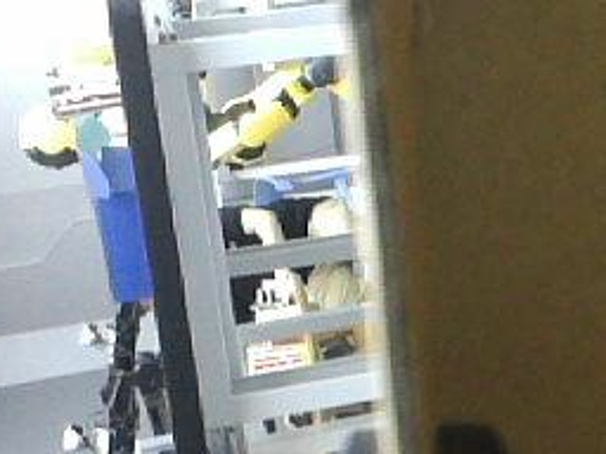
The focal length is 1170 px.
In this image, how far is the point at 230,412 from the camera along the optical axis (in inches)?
69.46

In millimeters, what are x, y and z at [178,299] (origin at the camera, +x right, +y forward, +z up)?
(-176, 1698, -103)

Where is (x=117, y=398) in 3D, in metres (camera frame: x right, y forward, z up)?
(-0.297, 1.938, -0.277)

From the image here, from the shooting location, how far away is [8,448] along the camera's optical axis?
430.8cm

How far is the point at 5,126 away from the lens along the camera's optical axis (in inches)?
176.75

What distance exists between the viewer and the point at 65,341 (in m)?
4.669

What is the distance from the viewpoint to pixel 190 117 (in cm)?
167.4

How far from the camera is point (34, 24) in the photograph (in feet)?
14.514

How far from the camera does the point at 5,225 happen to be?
14.988 feet

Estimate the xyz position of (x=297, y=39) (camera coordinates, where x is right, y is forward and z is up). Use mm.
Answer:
(-8, 1760, 283)

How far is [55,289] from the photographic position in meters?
4.643

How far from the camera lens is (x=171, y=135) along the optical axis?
1668 millimetres
